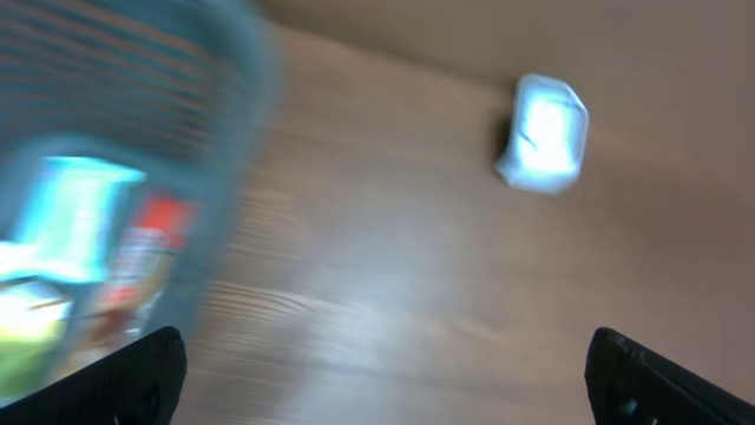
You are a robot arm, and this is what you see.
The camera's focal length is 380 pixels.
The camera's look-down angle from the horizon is 68 degrees.
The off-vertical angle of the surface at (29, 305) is 84 degrees.
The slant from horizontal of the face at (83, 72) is 8 degrees.
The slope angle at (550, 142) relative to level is 19 degrees.
